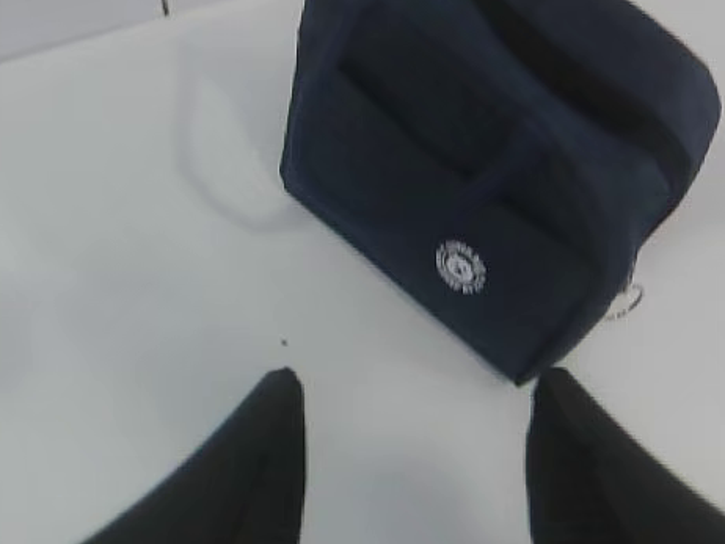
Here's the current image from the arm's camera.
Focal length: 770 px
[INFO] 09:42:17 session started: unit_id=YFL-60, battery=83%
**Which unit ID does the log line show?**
The log line shows the unit ID YFL-60.

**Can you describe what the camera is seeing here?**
A dark navy fabric bag with a round white emblem rests on a pale, slightly shiny surface. Two dark gripper fingers reach in from the bottom of the view, and the picture is a little blurry.

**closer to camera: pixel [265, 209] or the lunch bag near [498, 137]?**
The lunch bag near [498, 137] sits closer.

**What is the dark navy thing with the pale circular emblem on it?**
A fabric bag

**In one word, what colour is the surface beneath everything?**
White

